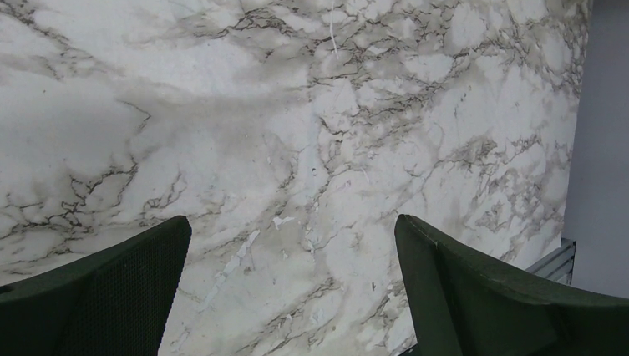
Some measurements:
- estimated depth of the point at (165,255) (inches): 4.8
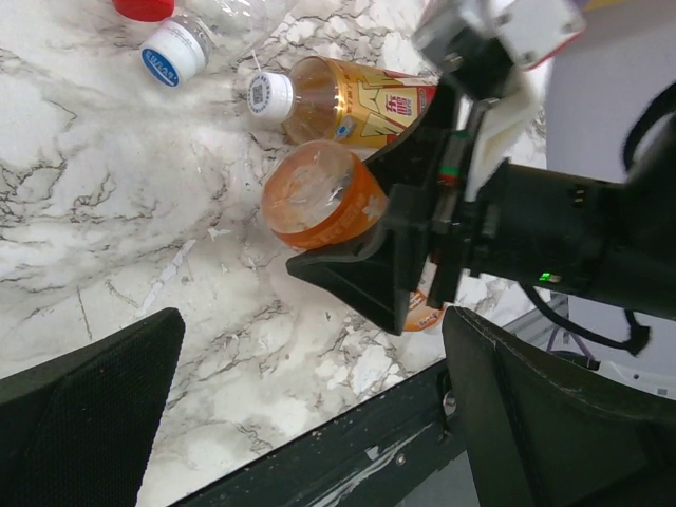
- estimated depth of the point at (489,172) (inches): 7.4
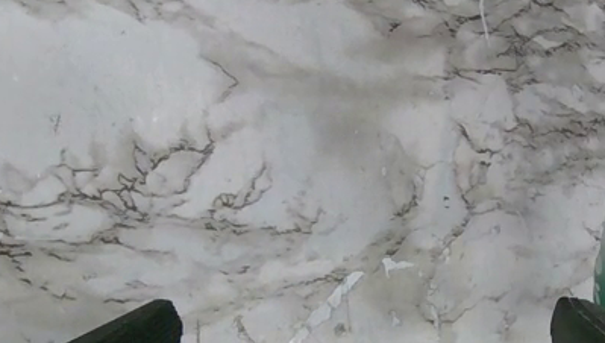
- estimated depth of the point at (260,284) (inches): 10.9
